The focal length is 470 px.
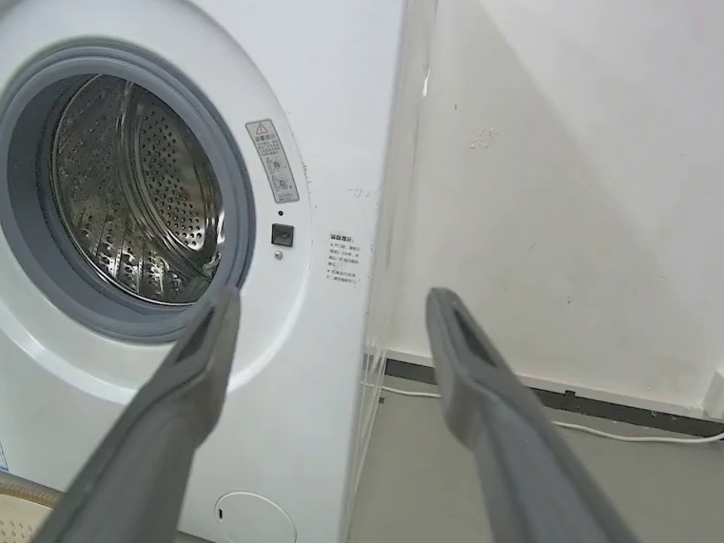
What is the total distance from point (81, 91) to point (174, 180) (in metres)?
0.24

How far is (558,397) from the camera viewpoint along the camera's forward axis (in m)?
1.02

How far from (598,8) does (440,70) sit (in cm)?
26.4

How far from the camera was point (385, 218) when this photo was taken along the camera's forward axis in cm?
46.4

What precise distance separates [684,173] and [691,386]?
430 mm

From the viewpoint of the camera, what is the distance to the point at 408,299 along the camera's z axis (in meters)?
1.01

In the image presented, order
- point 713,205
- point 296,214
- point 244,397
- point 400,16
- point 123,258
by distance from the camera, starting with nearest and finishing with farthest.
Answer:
point 400,16, point 296,214, point 244,397, point 123,258, point 713,205

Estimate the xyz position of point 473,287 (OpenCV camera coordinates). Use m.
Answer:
(0.227, 0.033, 0.984)

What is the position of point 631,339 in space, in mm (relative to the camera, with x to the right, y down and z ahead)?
(529, 133, 963)

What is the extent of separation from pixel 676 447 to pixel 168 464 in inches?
45.43

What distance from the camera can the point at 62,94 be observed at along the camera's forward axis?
50.9cm

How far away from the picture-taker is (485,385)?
3.33 inches

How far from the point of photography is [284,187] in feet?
1.48

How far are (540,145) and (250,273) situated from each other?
0.63m

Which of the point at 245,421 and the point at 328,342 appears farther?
the point at 245,421

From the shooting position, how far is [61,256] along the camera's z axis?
22.88 inches

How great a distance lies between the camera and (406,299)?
39.77 inches

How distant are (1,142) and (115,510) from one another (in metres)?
0.60

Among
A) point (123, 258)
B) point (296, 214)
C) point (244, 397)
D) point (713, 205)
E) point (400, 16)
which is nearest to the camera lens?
point (400, 16)

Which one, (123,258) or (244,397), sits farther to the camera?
(123,258)

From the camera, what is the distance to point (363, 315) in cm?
45.9

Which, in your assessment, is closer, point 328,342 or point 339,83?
point 339,83

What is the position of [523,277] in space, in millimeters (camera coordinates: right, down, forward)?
(319, 11, 960)
